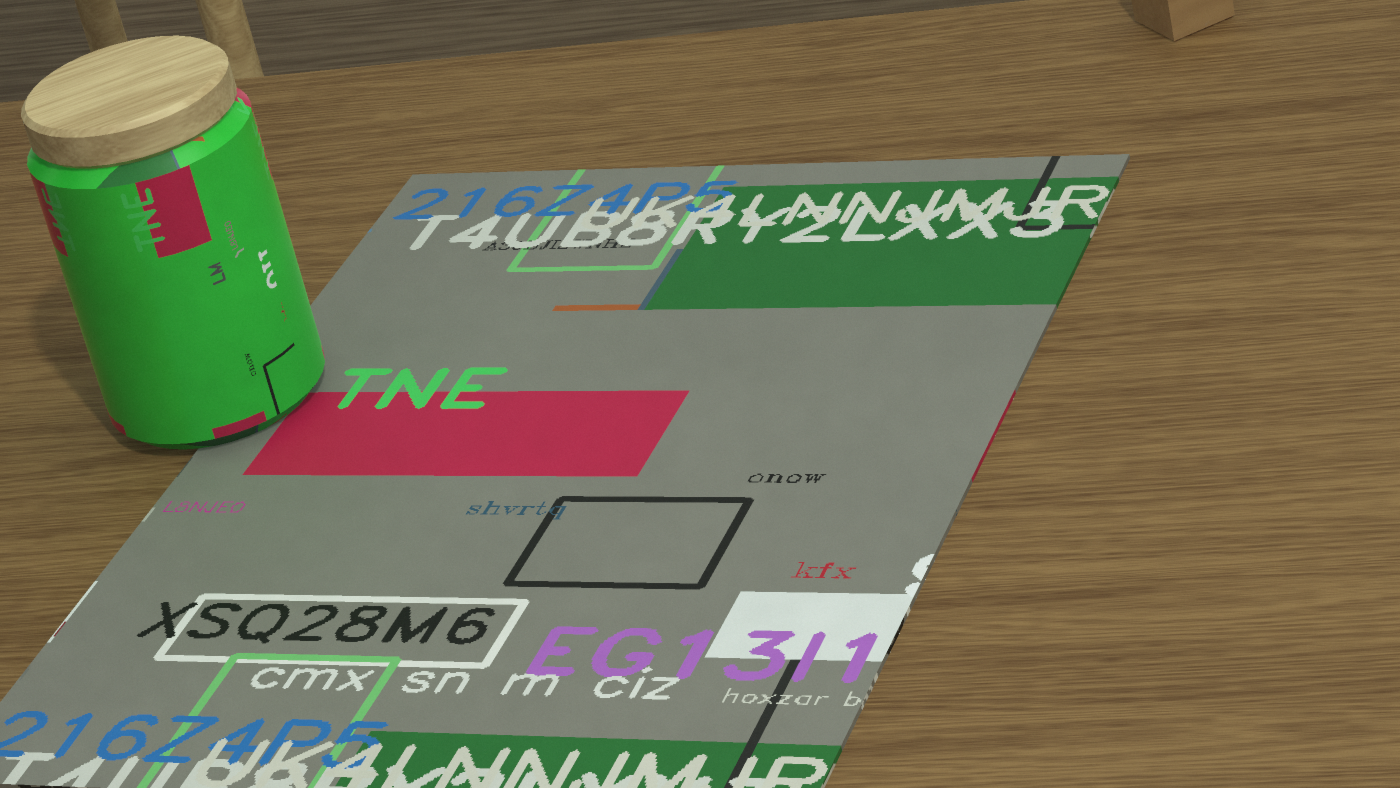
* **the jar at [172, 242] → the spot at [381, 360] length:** 0.11 m
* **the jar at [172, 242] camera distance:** 1.33 m
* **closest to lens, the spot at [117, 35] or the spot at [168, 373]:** the spot at [168, 373]
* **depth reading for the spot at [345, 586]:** 1.27 m
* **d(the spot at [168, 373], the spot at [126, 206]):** 0.07 m
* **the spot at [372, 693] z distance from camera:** 1.21 m
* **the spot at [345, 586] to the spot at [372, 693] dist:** 0.07 m
